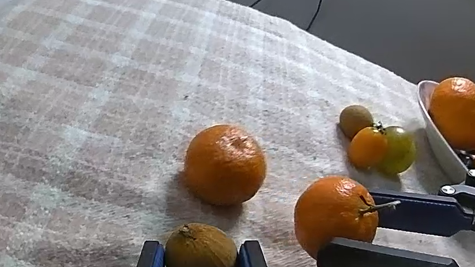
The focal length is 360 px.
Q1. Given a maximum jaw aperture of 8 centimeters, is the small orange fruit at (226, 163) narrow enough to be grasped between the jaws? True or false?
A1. true

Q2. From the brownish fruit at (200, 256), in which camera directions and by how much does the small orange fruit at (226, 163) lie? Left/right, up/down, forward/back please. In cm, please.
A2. right: 1.1 centimeters, up: 3.1 centimeters, forward: 4.3 centimeters

